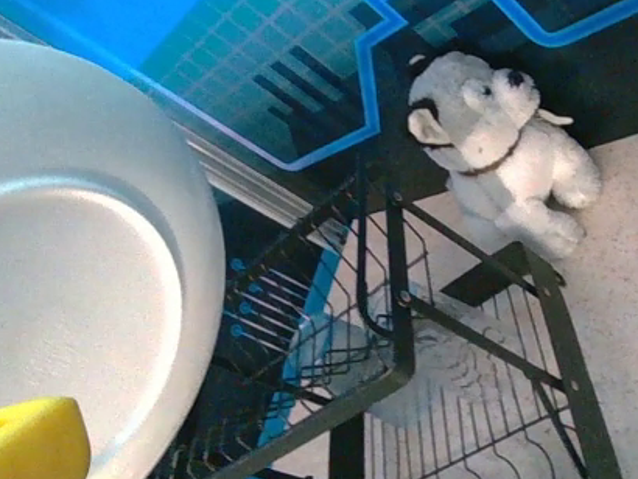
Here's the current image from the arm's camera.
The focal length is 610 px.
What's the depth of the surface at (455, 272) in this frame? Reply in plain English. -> The surface at (455, 272) is at a depth of 73.3 cm.
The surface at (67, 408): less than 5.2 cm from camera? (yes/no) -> No
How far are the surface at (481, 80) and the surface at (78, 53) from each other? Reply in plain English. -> The 3D distance between the surface at (481, 80) and the surface at (78, 53) comes to 56.0 cm.
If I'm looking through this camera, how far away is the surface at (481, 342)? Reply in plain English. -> Seen from the camera, the surface at (481, 342) lies at a depth of 42.8 cm.
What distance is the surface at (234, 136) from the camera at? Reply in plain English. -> The camera is separated from the surface at (234, 136) by 89.3 cm.
